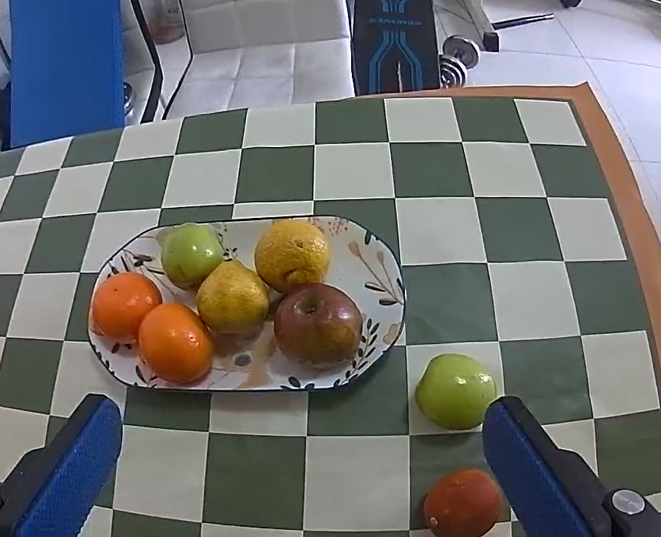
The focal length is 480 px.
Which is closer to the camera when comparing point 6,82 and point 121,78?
point 121,78

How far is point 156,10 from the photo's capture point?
173.7cm

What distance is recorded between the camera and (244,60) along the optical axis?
1042 mm

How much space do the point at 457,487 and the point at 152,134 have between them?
48.2 cm

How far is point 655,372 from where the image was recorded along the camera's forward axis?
349 mm

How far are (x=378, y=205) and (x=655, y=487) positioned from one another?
0.363 meters

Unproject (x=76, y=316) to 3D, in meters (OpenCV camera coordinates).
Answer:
(-0.242, 0.046, 0.412)

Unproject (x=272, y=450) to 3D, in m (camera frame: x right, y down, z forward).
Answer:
(-0.043, 0.139, 0.347)

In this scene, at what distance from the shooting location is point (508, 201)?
444 mm

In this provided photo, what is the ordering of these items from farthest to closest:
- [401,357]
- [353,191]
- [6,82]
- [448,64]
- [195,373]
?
[448,64] → [6,82] → [353,191] → [401,357] → [195,373]

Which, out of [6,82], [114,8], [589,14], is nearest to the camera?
[114,8]

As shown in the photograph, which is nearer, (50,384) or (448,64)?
(50,384)

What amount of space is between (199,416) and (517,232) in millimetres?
325

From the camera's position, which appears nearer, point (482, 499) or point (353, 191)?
point (482, 499)

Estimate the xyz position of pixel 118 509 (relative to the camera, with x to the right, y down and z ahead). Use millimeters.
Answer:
(-167, 195, 325)

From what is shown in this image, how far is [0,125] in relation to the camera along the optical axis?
37.35 inches

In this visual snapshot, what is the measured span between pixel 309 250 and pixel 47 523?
0.983ft

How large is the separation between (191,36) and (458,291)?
37.80 inches

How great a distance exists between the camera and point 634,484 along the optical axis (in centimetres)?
30.6

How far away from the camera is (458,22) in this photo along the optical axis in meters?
1.778

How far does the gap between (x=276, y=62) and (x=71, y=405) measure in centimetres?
89.4

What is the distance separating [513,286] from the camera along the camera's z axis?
0.401 m

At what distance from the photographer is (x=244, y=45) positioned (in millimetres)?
1054
